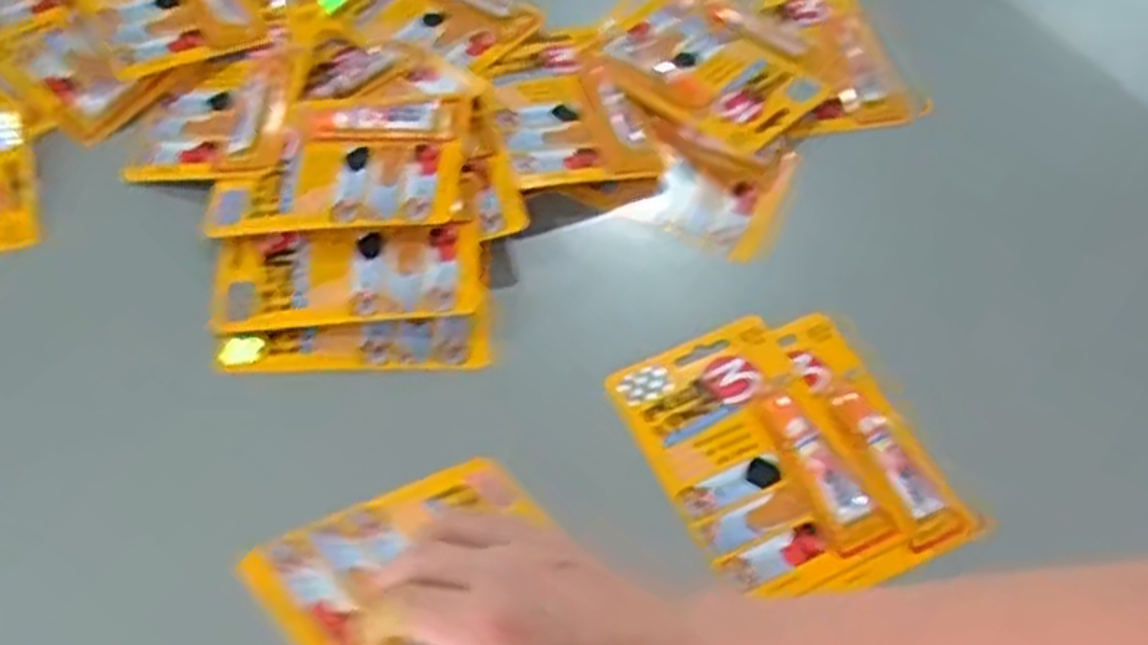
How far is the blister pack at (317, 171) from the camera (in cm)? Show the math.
Endpoints: (214, 184), (461, 169)
True span ≈ 16.2 cm
Apparent span = √((461 - 214)² + (184 - 169)²) = 247 px
Focal length ≈ 1030 px
Distance = focal length · true span / apparent span = 1030 · 16.2 / 247 = 67.6 cm
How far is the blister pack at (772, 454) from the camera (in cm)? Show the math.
Endpoints: (674, 346), (827, 581)
True span ≈ 16.4 cm
Apparent span = √((827 - 674)² + (581 - 346)²) = 280 px
Distance = focal length · true span / apparent span = 1030 · 16.4 / 280 = 60.3 cm
